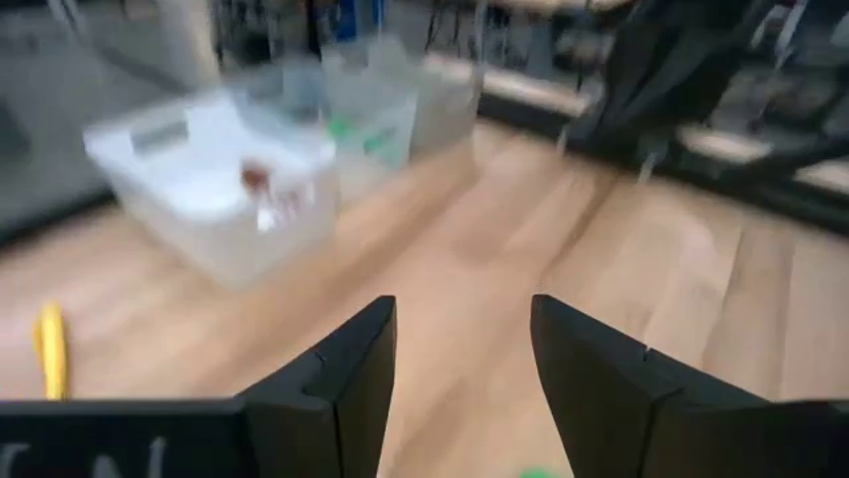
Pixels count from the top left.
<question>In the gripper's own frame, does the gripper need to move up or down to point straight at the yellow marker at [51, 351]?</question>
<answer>down</answer>
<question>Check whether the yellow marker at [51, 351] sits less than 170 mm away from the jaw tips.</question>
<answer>nope</answer>
